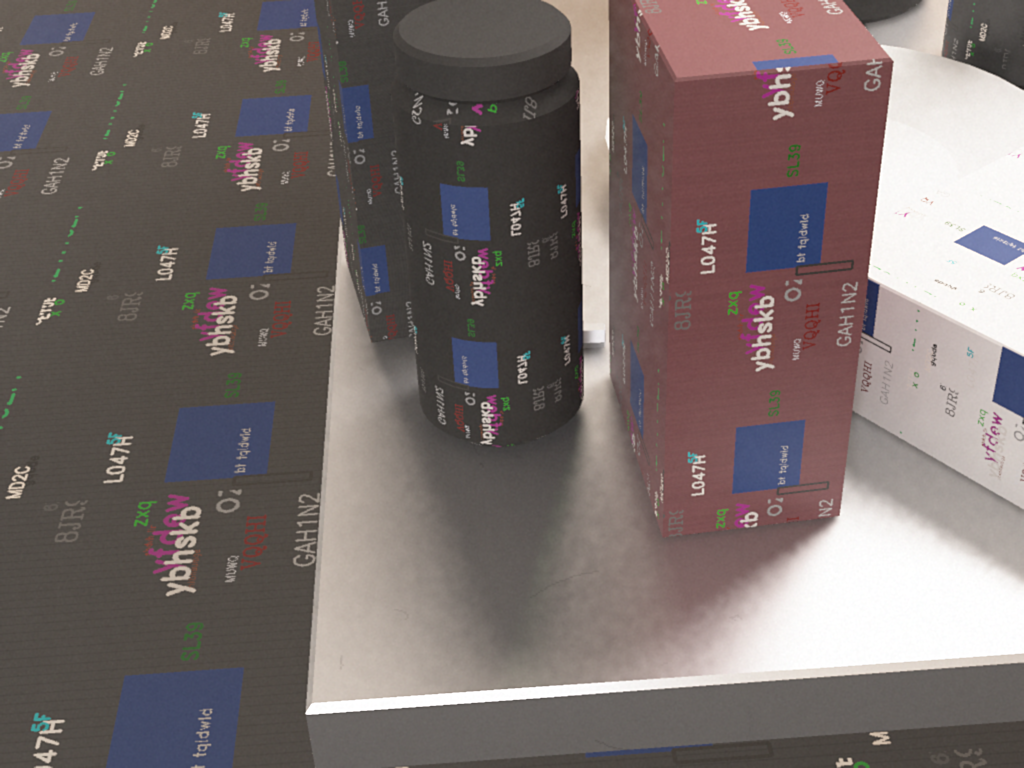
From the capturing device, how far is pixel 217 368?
5.411 feet

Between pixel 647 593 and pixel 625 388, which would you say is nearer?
pixel 647 593

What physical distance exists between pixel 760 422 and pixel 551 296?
82 mm

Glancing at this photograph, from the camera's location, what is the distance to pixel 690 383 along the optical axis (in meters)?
0.450

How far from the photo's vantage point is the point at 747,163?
16.06 inches

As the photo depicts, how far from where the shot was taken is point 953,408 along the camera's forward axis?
0.496 metres

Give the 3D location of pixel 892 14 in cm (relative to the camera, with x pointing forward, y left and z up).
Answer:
(81.9, -21.0, 20.4)

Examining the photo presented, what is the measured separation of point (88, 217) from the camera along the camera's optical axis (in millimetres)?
1941

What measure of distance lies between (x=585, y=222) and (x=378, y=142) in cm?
14.5

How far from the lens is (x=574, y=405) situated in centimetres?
52.9

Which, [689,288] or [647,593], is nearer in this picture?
[689,288]

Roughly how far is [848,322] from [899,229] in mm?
99

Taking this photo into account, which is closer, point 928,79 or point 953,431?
point 953,431

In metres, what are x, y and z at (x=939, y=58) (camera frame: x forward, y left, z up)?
(0.729, -0.210, 0.160)

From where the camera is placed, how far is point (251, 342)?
1.689 m

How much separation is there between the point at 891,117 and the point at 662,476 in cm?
32.0

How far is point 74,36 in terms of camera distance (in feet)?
8.006

